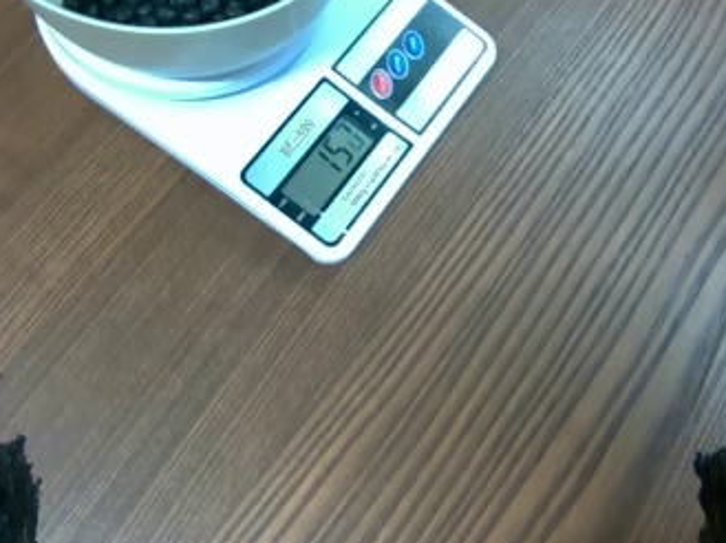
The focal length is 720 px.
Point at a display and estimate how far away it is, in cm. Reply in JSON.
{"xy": [345, 144], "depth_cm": 34.3}
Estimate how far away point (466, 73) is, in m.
0.365
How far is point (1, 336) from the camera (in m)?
0.315
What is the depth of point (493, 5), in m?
0.400
